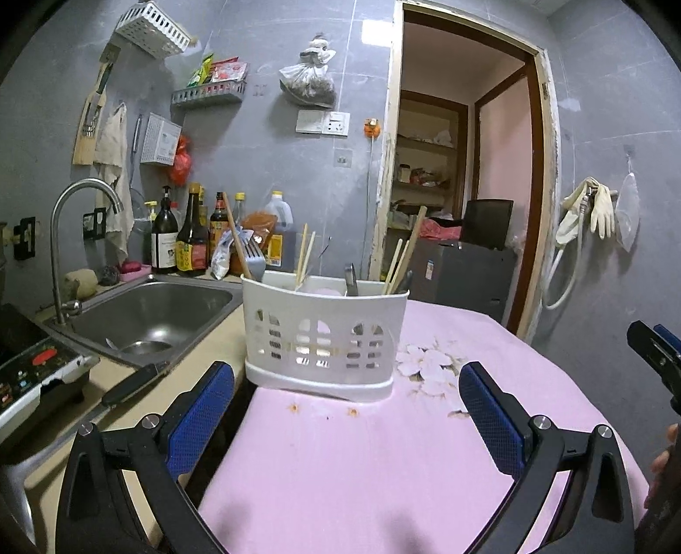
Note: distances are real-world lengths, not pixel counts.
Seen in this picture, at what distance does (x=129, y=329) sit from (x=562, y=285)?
4.945 feet

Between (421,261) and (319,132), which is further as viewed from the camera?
(421,261)

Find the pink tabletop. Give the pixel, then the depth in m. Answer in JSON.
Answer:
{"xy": [385, 473], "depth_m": 0.181}

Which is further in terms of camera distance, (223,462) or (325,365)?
(325,365)

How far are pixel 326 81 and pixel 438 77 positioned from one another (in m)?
1.803

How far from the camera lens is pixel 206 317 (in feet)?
2.086

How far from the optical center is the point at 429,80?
5.786 ft

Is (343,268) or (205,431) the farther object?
(343,268)

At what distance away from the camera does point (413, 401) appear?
28.6 cm

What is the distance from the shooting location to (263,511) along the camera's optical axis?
13.1 centimetres

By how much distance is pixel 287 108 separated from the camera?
772mm

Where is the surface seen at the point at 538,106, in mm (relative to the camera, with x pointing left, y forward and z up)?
(-905, 784, 799)

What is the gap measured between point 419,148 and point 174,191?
6.390ft

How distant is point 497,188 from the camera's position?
1504 mm

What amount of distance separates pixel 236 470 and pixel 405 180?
220.9 centimetres

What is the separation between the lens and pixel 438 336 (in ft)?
1.562

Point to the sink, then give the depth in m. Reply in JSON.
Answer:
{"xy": [146, 307], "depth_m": 0.589}

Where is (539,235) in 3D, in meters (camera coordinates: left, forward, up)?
(-0.842, 0.895, 0.185)

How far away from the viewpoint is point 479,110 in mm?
1673
